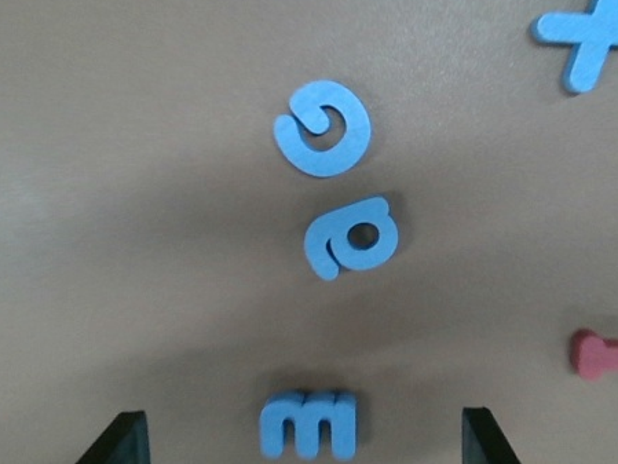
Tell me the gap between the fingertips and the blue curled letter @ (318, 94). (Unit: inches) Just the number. 4.1
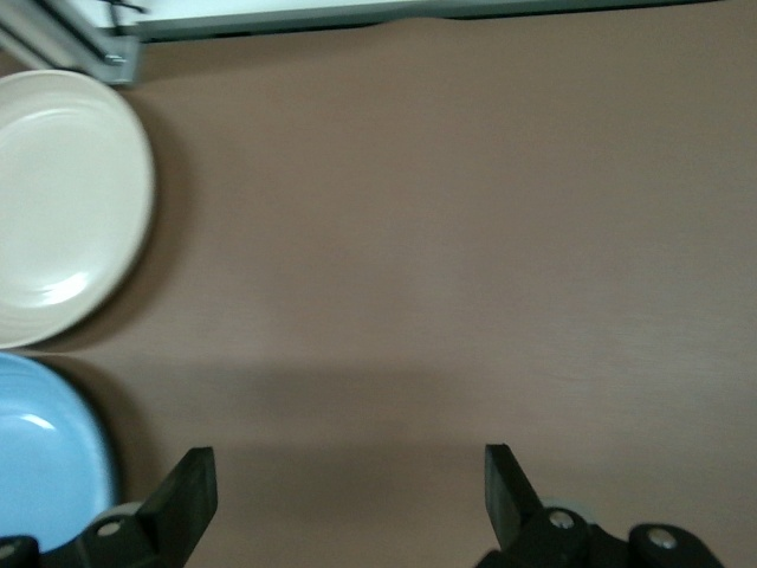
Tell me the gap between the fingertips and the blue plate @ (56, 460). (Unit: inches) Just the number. 9.6
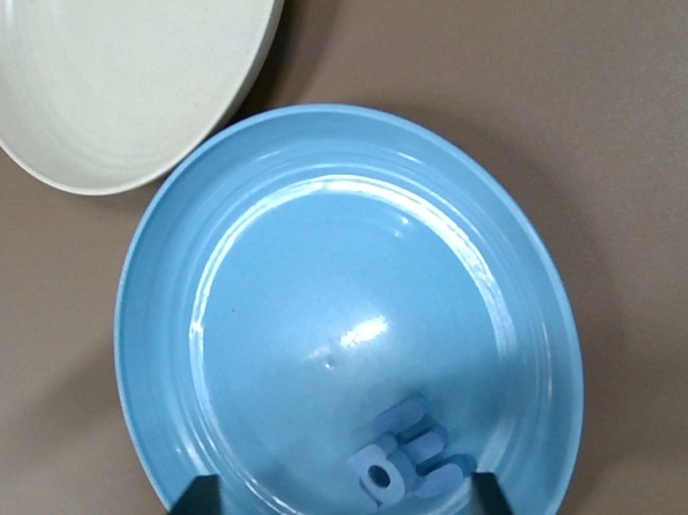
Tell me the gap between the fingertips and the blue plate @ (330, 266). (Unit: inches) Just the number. 3.5
